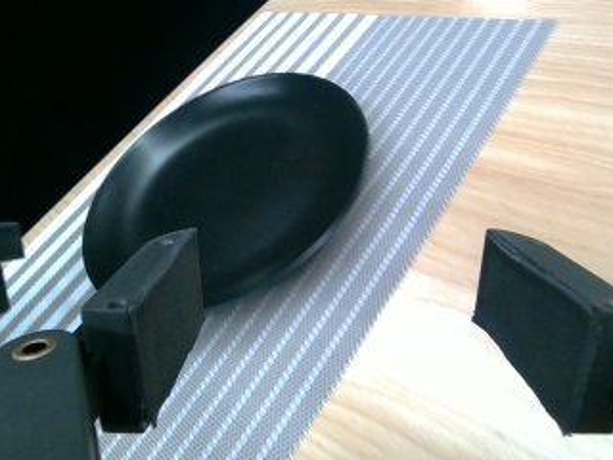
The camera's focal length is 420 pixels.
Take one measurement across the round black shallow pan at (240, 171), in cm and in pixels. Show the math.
Real span ≈ 20.4 cm
Edges: (84, 265), (365, 125)
Apparent span = √((365 - 84)² + (265 - 125)²) = 314 px
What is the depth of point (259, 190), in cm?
29.2
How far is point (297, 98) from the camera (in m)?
0.316
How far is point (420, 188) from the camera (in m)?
0.252
